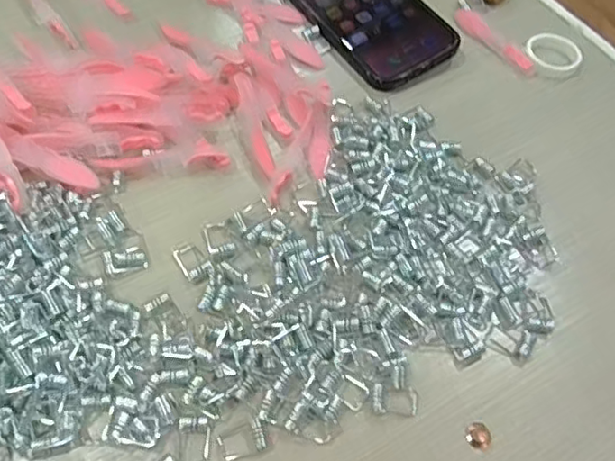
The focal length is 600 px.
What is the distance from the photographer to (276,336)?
304 mm

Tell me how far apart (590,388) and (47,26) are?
1.360 feet

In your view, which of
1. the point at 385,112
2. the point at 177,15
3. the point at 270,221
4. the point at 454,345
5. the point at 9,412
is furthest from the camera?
the point at 177,15

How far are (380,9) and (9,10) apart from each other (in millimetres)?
273

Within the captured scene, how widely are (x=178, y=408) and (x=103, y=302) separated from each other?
0.229ft

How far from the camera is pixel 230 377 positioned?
29.5 cm

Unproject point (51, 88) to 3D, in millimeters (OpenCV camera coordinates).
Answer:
(-158, -88, 370)

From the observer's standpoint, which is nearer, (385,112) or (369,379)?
(369,379)

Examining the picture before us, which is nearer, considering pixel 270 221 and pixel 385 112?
pixel 270 221

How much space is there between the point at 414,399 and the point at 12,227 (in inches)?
9.09

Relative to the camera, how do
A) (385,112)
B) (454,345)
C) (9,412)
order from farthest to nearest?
1. (385,112)
2. (454,345)
3. (9,412)

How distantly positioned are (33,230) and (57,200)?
0.024 meters

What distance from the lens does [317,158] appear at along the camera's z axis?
1.219 ft

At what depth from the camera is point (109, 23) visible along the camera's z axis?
433 mm

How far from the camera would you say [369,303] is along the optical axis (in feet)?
1.042

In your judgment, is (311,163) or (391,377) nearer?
(391,377)

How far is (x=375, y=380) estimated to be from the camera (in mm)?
300

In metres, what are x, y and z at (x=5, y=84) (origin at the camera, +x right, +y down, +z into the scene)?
(-0.192, -0.093, 0.381)

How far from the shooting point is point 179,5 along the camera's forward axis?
44.4 centimetres

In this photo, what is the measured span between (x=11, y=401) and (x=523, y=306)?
0.258 m

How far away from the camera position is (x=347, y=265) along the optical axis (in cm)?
33.0

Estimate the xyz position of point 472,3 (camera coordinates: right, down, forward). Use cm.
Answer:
(12.9, -17.7, 46.1)

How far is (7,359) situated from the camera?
0.287 metres
